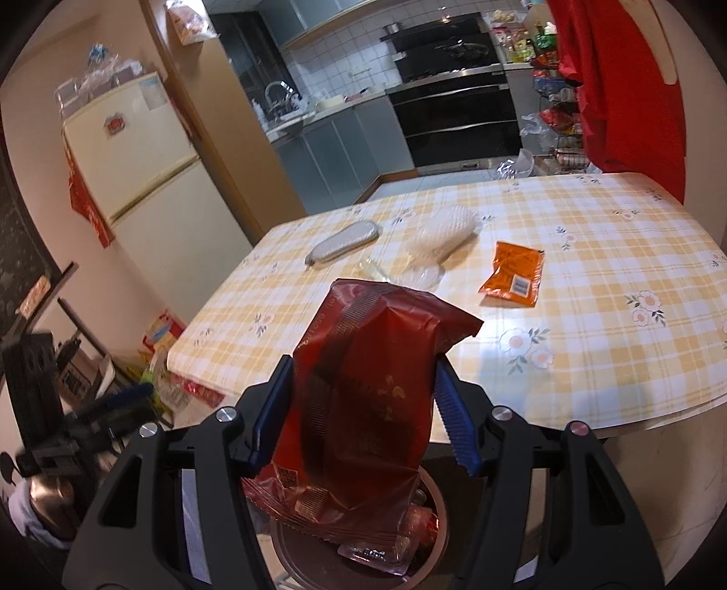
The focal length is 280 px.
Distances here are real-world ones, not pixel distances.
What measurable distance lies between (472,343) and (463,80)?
6.472 feet

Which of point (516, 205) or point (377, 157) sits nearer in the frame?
point (516, 205)

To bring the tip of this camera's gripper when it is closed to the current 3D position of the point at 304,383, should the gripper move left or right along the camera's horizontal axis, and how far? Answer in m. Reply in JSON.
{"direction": "left", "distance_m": 0.024}

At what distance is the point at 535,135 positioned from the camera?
118.9 centimetres

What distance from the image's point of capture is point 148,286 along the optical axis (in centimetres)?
83.7

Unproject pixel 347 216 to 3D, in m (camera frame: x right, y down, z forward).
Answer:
(-0.045, -0.201, 0.739)

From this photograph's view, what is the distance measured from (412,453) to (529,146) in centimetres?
187.4

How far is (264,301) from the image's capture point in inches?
22.22

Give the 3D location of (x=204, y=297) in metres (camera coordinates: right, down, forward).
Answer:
(-0.664, 0.029, 1.029)

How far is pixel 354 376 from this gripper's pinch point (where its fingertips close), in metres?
0.025

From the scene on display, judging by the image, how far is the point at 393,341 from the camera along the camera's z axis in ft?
0.356

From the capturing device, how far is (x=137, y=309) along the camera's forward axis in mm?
1194

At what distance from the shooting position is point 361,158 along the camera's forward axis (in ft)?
6.661

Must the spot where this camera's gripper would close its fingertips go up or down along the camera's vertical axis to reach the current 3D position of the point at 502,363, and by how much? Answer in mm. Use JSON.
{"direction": "down", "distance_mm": 43}

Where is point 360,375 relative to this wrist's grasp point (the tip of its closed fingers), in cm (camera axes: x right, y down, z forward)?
(-0.3, -0.4, -2.4)

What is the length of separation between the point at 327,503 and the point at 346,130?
2182 mm

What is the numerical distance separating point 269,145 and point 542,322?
1.345m

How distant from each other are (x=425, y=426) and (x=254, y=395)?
0.230 ft

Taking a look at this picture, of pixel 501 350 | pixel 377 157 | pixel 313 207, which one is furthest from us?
pixel 377 157

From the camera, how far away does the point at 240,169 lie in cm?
106.2

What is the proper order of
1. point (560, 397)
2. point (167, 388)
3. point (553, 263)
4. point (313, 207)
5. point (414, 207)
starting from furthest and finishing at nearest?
point (313, 207) > point (167, 388) > point (414, 207) > point (553, 263) > point (560, 397)

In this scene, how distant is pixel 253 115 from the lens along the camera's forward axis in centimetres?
107.3

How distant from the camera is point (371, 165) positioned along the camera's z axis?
215.8 centimetres

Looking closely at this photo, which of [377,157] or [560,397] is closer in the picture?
[560,397]

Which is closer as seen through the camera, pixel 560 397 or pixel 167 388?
pixel 560 397

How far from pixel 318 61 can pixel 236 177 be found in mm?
2144

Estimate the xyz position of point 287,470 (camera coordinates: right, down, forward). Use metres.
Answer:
(-0.032, 0.076, 0.098)
